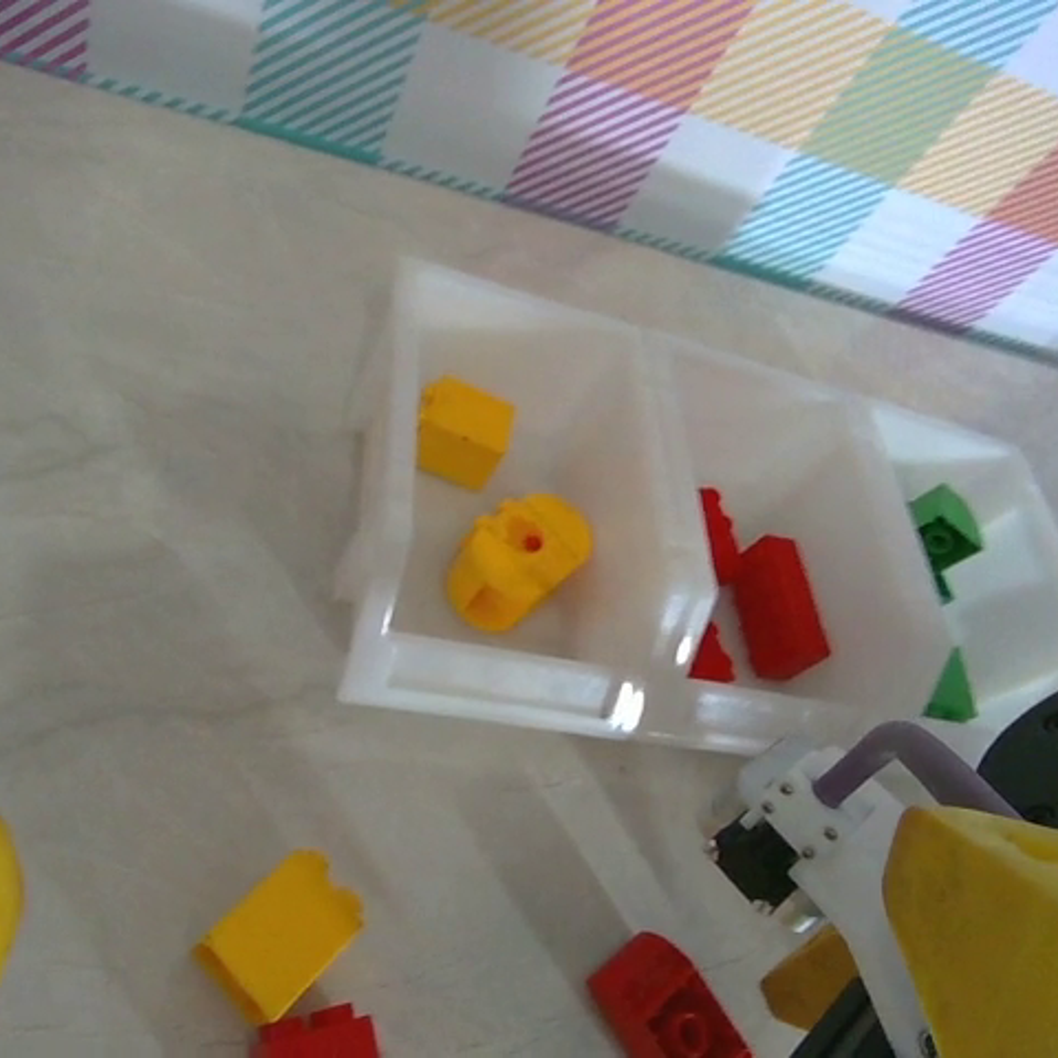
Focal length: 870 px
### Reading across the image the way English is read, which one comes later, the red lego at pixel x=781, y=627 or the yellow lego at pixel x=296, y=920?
the red lego

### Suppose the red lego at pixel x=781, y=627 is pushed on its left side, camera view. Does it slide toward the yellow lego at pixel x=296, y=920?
no

